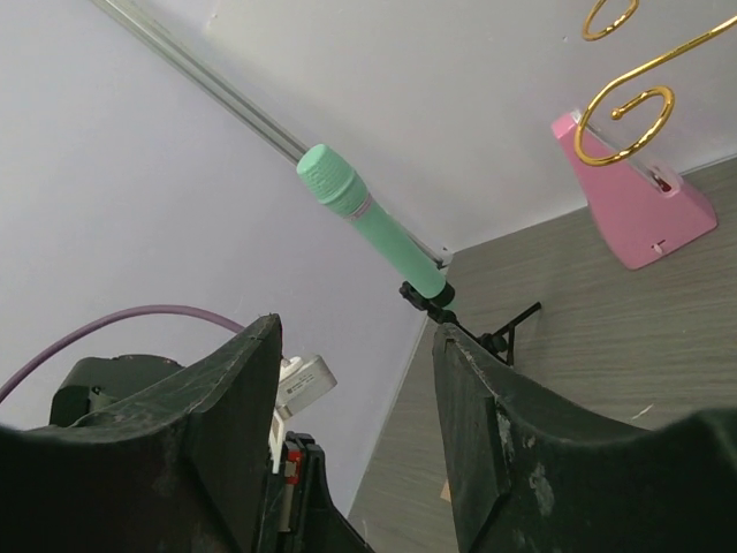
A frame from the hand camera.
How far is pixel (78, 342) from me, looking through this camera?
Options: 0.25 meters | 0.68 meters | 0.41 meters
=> 0.68 meters
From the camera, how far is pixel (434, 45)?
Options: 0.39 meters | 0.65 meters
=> 0.65 meters
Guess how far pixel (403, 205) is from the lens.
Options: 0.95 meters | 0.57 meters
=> 0.95 meters
